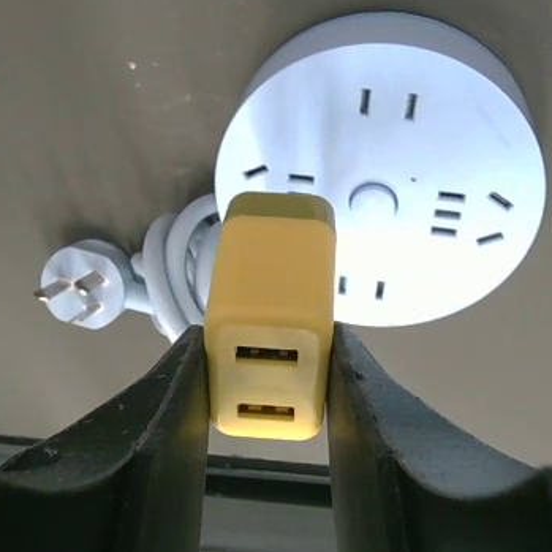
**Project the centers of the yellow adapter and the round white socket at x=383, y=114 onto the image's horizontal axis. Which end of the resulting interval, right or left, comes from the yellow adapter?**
left

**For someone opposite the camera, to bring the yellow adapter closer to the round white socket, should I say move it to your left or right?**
left

